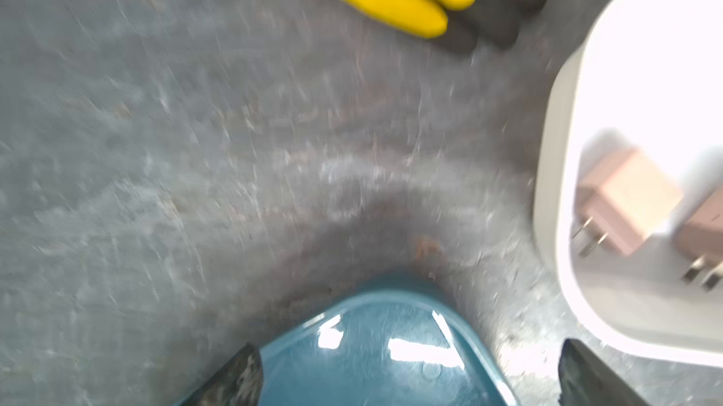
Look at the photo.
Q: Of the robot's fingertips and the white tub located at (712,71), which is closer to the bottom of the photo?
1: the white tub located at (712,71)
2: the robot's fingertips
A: 2
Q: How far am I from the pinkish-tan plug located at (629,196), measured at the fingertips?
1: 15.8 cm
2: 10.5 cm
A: 1
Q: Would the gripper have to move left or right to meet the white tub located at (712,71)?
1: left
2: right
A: 2
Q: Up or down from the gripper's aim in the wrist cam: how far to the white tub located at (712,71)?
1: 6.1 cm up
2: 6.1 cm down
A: 1
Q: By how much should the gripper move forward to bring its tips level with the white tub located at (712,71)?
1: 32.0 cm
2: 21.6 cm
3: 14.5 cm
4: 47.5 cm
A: 3
